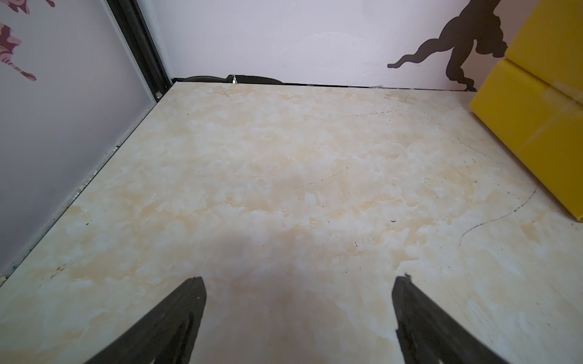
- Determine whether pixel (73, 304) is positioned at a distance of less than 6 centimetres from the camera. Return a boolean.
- False
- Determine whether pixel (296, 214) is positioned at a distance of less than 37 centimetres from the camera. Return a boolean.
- True
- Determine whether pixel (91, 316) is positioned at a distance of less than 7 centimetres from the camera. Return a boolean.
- False
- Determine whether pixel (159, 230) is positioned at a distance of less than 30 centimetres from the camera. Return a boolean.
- True
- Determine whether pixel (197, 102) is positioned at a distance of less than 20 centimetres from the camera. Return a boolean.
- False
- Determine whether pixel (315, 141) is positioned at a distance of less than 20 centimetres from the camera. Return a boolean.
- False
